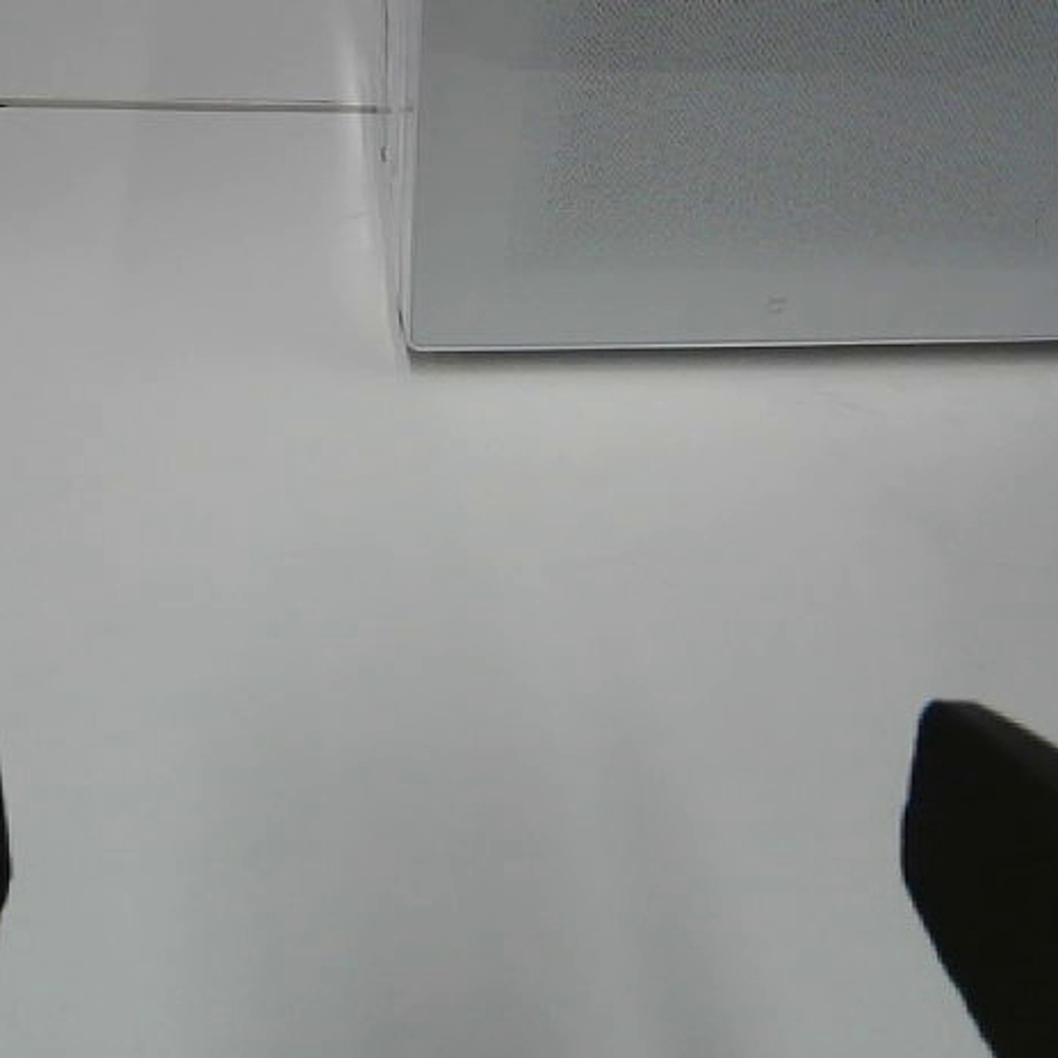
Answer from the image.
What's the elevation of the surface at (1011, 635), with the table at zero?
0.0 cm
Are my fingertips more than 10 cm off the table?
Yes
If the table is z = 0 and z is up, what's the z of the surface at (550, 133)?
13.0 cm
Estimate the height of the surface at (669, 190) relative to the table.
10.1 cm
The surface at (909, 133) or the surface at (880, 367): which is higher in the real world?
The surface at (909, 133)
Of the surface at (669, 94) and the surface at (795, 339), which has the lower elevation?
The surface at (795, 339)
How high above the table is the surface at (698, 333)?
2.1 cm
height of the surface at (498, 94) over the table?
14.6 cm
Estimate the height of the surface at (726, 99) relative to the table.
14.2 cm
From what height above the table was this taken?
36.9 cm
